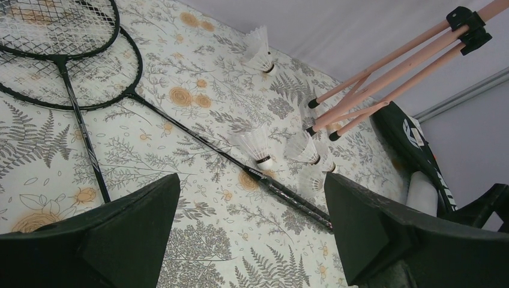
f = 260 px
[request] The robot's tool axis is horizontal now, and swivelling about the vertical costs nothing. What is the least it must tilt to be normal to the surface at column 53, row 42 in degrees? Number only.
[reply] 89
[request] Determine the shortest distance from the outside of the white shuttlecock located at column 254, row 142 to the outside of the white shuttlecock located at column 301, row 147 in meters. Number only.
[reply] 0.056
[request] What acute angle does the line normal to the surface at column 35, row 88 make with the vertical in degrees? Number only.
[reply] 2
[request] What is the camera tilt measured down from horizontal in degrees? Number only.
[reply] 48
